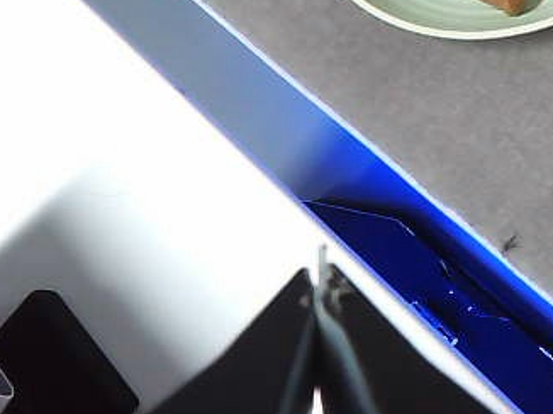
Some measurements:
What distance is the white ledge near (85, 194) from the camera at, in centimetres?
43.5 centimetres.
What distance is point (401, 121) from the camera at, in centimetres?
36.9 centimetres.
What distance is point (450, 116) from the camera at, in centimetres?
35.9 centimetres.
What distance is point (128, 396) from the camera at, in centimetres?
40.3 centimetres.
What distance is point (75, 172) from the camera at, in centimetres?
44.1 centimetres.
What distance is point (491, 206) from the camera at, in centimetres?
34.4 centimetres.
